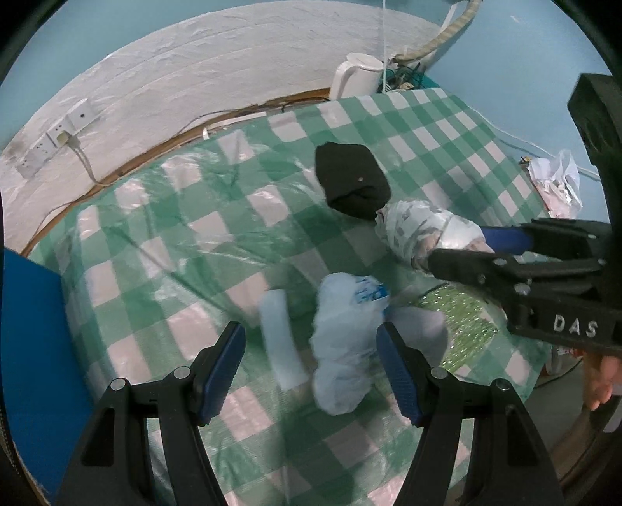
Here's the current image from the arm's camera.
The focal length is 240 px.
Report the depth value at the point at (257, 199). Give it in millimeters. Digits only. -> 197
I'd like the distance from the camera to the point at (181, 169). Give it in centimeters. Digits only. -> 18.3
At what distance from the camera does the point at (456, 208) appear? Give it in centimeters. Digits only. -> 23.5
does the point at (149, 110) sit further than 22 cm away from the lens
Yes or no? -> yes
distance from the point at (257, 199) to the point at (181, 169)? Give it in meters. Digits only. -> 0.078
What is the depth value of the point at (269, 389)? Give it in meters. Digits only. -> 0.152
